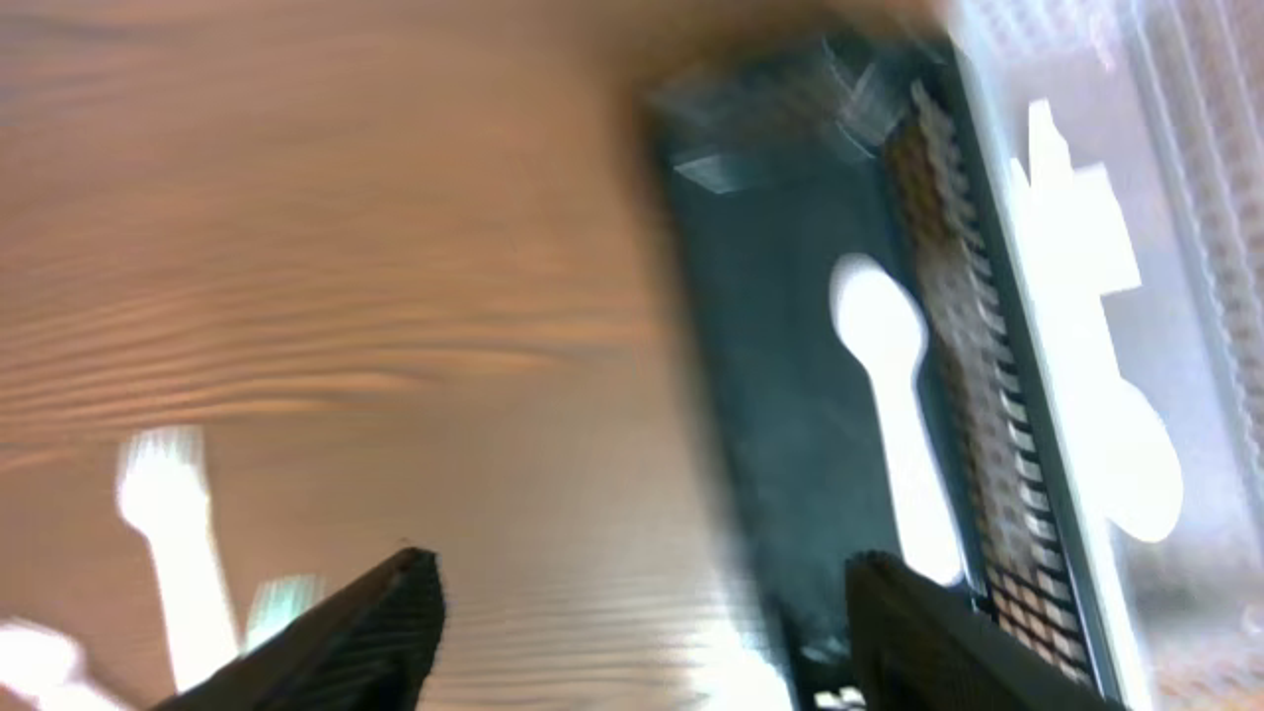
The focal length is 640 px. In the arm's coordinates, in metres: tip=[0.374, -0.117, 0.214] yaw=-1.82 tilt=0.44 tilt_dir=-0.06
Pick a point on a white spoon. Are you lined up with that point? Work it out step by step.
White spoon: at (879, 326)
Where the gripper would land: (674, 414)
Gap right in the picture ≈ 0.099 m
Gap up in the picture ≈ 0.046 m
Picture right, in the arm's axes = (cos(yaw), sin(yaw)) = (cos(-1.82), sin(-1.82)) = (-0.247, -0.969)
Picture up, in the arm's axes = (-sin(yaw), cos(yaw)) = (0.969, -0.247)
Move = gap right · picture right + gap up · picture up = 0.099 · (-0.247, -0.969) + 0.046 · (0.969, -0.247) = (0.020, -0.107) m
New position = tip + move = (0.374, -0.117) + (0.020, -0.107) = (0.394, -0.224) m
Length of the move = √(0.020² + (-0.107)²) = 0.109 m
Lined up (within 0.02 m)? 0.109 ≥ 0.02, so no
